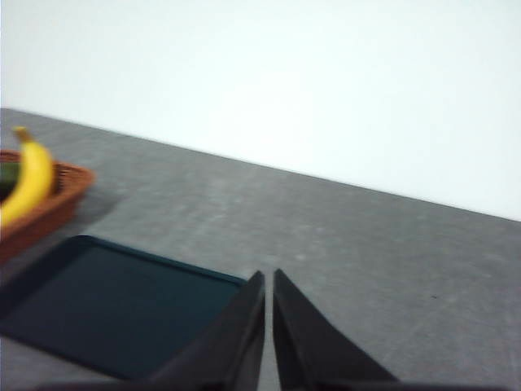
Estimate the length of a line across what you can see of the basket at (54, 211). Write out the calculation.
True size: about 15.9 cm
Edge pixels: (9, 258), (80, 167)
Apparent size = sqrt((80 - 9)^2 + (258 - 167)^2) = 115 px
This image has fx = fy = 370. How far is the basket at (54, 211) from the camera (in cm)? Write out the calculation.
Distance from the camera = focal length * true size / apparent size = 370 * 15.9 / 115 = 51.2 cm
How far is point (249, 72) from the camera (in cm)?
71.7
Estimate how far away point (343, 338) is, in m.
0.08
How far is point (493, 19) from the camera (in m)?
0.58
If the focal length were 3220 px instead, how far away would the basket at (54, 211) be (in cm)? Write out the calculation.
Distance from the camera = focal length * true size / apparent size = 3220 * 15.9 / 115 = 445.2 cm
